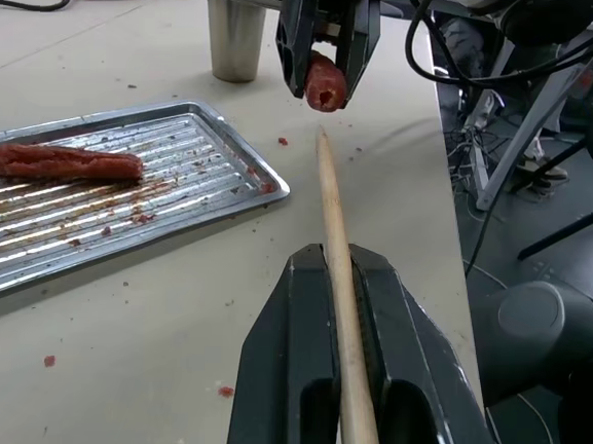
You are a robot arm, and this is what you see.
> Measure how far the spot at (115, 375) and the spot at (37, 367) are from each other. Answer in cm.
3 cm.
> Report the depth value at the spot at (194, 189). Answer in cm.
27 cm.
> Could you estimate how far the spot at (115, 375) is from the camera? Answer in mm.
170 mm.
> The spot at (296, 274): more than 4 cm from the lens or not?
Yes.
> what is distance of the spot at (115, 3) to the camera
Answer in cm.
58 cm.
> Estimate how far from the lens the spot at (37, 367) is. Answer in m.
0.17 m.
